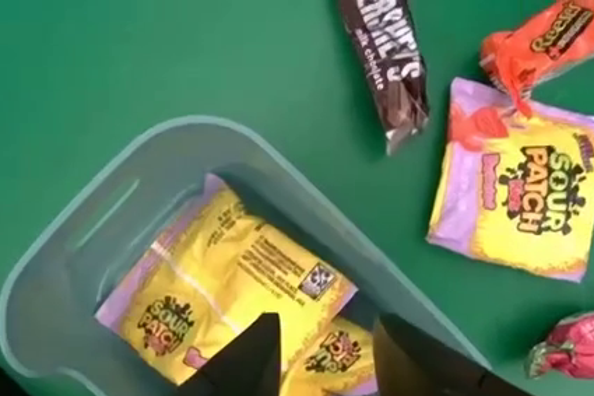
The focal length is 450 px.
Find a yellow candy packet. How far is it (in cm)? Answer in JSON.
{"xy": [224, 272], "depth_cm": 18.5}
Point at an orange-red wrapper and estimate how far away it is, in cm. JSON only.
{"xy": [568, 34], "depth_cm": 19.1}
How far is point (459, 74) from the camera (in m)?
0.206
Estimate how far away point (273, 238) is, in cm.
18.5
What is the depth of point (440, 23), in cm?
20.4
